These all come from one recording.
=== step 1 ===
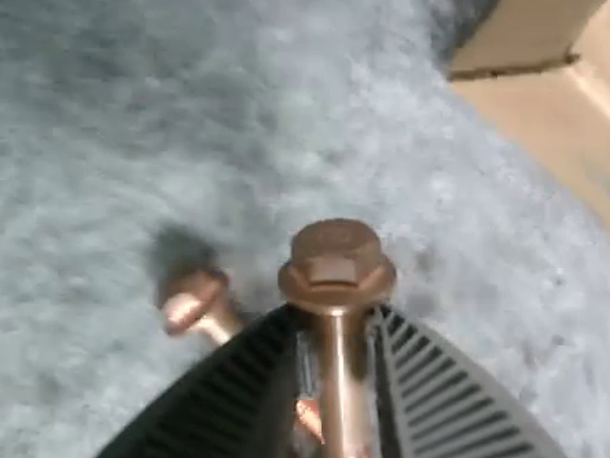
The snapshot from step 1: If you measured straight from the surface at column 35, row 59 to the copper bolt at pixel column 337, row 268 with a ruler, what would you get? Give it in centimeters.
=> 8.7
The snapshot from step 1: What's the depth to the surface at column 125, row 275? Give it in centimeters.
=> 15.6
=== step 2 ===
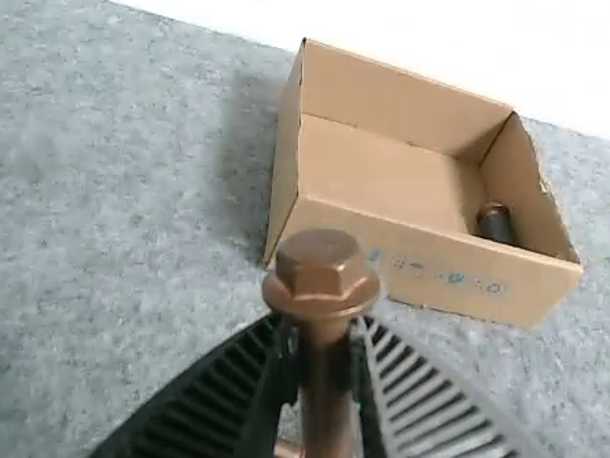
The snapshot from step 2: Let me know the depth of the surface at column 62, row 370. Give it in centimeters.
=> 23.7
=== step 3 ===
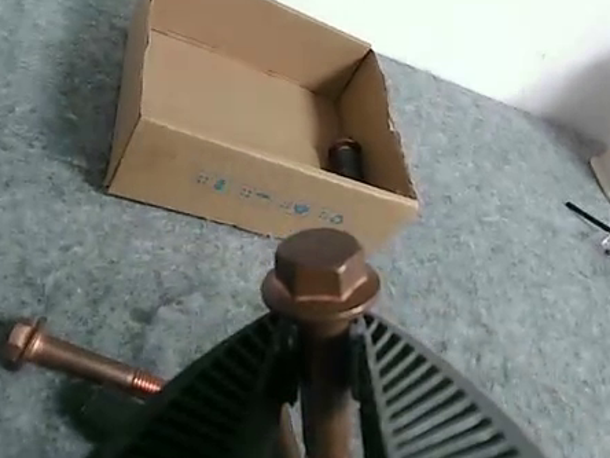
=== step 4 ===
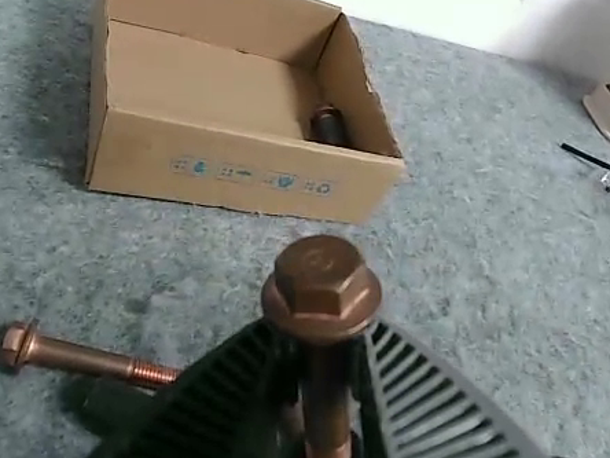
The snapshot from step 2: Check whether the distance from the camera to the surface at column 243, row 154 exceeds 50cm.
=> No
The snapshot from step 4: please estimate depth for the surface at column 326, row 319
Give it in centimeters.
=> 10.7
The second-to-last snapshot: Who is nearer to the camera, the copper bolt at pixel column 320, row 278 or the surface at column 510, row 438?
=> surface at column 510, row 438
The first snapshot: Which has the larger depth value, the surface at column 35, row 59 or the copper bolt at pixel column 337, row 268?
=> surface at column 35, row 59
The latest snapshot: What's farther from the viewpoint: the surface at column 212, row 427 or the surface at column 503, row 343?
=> surface at column 503, row 343
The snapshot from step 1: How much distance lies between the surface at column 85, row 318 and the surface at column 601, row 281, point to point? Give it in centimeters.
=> 14.7
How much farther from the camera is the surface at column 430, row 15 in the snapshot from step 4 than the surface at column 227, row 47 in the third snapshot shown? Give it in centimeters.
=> 13.9
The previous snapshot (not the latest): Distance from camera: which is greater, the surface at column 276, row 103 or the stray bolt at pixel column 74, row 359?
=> surface at column 276, row 103
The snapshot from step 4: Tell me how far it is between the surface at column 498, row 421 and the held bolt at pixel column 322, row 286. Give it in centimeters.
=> 3.5
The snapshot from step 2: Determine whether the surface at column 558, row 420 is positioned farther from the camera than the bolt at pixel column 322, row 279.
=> Yes
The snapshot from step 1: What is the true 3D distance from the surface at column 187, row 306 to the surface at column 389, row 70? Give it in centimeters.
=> 7.9
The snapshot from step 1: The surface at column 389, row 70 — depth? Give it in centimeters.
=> 16.1
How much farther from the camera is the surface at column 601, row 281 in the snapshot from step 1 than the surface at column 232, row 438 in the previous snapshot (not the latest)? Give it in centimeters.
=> 9.6
